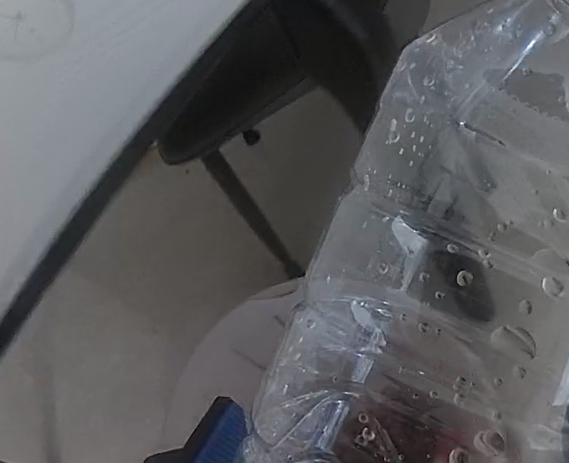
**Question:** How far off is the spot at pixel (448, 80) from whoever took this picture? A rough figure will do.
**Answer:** Around 5 in.

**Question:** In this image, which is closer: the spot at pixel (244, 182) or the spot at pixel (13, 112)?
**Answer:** The closer one is the spot at pixel (13, 112).

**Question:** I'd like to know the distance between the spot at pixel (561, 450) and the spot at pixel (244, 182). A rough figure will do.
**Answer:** About 43 in, straight-line.

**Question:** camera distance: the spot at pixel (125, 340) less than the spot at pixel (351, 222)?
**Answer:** no

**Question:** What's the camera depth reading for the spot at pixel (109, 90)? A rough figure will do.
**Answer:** 7 in.

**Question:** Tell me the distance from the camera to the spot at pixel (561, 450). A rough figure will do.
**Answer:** Roughly 4 in.

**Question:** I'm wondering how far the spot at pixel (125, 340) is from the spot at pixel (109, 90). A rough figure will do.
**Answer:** 39 in or so.

